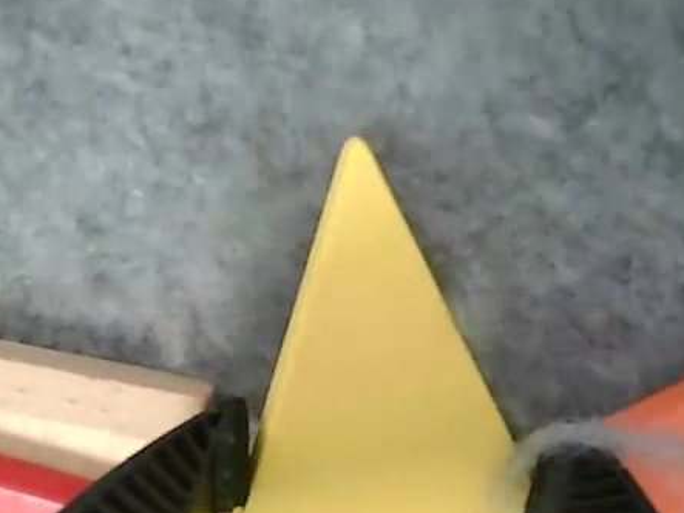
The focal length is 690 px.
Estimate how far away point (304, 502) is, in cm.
11.9
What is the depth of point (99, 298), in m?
0.131
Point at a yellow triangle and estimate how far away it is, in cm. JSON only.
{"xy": [386, 442], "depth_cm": 11.7}
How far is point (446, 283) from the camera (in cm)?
12.4
